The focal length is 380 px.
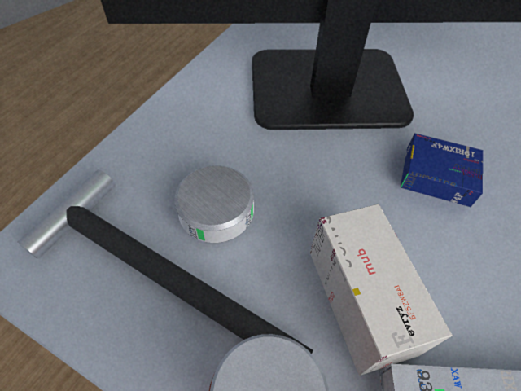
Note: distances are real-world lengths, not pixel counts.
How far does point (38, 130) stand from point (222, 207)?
5.770 feet

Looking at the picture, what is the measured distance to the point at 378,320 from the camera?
0.951 ft

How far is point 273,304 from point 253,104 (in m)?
0.283

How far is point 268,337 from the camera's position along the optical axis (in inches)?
8.47

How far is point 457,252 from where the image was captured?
1.325 feet

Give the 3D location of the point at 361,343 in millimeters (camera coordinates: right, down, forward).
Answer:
(83, 122, 309)

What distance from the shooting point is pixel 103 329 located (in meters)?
0.352

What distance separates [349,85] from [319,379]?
40.8 centimetres

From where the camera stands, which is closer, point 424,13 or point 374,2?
point 374,2

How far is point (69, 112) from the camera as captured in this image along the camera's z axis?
1.861 m

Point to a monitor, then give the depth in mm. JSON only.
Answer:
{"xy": [334, 57], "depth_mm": 476}

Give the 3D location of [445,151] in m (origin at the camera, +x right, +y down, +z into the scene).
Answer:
(0.221, -0.052, 0.448)

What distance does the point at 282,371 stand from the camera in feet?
0.673

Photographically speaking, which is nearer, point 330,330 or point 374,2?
point 330,330

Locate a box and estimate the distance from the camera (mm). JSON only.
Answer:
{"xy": [374, 290], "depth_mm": 304}

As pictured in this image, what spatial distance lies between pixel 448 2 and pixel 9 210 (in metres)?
1.679

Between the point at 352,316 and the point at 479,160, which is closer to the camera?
the point at 352,316

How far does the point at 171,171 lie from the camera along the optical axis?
46.1cm

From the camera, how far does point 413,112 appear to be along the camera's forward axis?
20.83 inches
